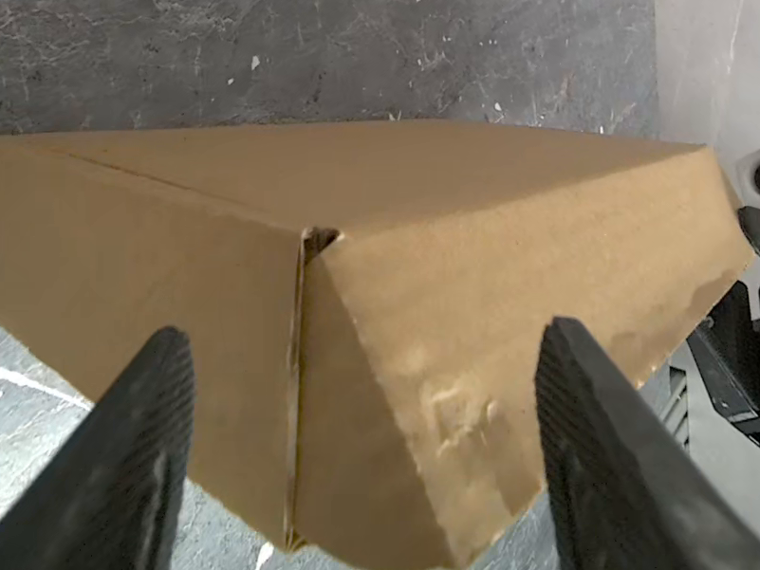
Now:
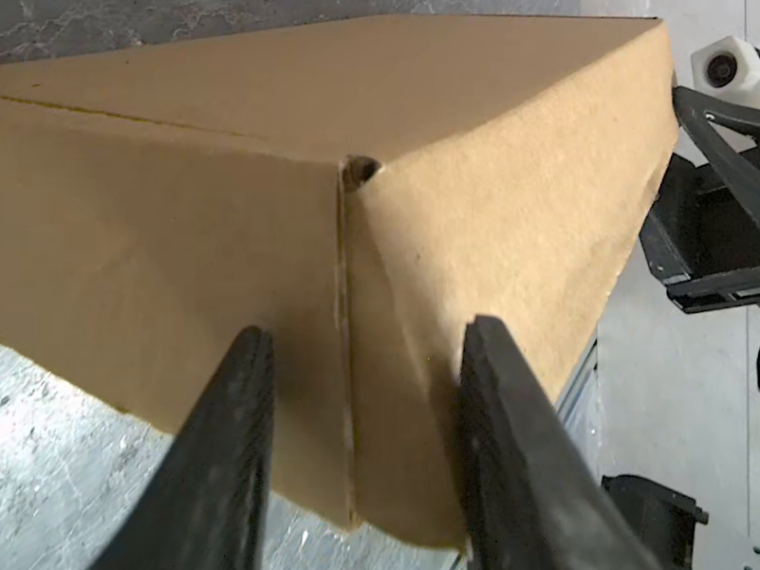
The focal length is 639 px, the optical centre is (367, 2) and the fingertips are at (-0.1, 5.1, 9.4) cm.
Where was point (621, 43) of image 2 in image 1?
[642, 162]
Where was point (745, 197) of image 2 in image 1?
out of view
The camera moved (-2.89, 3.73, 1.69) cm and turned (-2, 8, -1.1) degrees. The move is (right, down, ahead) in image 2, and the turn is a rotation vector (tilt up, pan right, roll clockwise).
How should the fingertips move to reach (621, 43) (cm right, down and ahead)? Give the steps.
In image 1: (642, 162)
Lens distortion: small, but non-square pixels can throw off triangulation
Estimated depth ≈ 23.0 cm
Right of the camera = (x - centre x) * depth / focal length = (621 - 367) * 23.0 / 639 = 9.1 cm
Down from the camera = (y - centre y) * depth / focal length = (43 - 2) * 23.0 / 639 = 1.5 cm
From the fingertips = (right, down, depth) - fingertips = (9.1, 1.5, 23.0) - (-0.1, 5.1, 9.4) = (9.2, -3.6, 13.6) cm
Would closing now pinch that exact spot? no
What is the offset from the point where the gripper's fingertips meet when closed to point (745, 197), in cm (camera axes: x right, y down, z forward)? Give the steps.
In image 1: out of view, so can't triangulate
Estimated depth ≈ 29.0 cm
Right of the camera ≈ 17.2 cm
Down from the camera ≈ 8.3 cm
From the fingertips = (right, down, depth) - fingertips = (17.2, 8.3, 29.0) - (-0.1, 5.1, 9.4) = (17.3, 3.2, 19.6) cm
Would closing now pinch that exact spot? no
